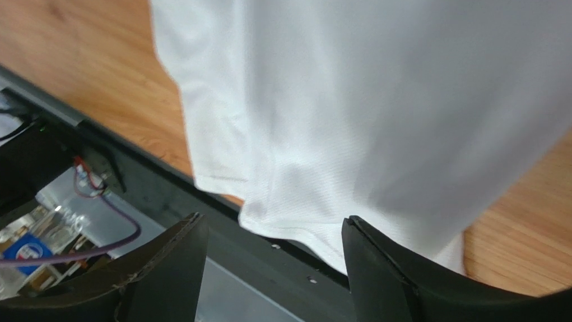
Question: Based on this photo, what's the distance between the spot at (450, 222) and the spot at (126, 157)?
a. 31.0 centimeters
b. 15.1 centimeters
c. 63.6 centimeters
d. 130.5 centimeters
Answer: a. 31.0 centimeters

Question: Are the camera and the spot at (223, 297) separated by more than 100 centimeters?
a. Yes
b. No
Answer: b. No

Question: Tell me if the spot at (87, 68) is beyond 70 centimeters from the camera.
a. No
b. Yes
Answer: a. No

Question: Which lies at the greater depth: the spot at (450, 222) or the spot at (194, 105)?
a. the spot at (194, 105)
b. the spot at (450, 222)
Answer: a. the spot at (194, 105)

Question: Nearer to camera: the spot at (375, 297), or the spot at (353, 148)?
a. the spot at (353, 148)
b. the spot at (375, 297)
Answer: b. the spot at (375, 297)

